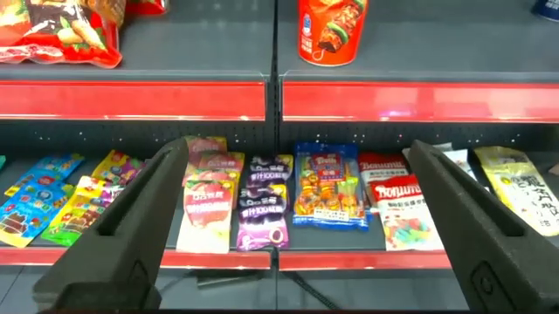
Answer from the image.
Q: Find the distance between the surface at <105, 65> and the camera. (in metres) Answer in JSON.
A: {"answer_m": 0.30}
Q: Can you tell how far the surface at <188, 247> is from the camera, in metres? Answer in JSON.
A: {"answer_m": 0.59}
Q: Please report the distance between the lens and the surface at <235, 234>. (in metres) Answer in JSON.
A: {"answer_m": 0.61}
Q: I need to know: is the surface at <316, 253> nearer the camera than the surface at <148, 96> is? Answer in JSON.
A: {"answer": false}
